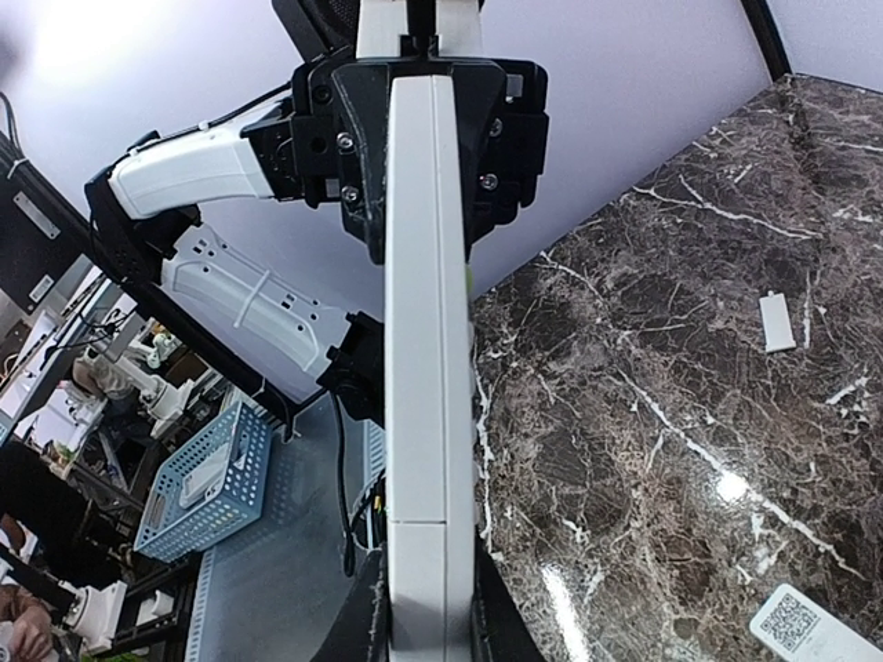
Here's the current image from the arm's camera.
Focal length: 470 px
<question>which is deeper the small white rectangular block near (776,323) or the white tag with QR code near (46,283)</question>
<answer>The white tag with QR code</answer>
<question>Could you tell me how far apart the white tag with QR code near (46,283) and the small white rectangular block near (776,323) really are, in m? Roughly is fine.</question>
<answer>1.01 metres</answer>
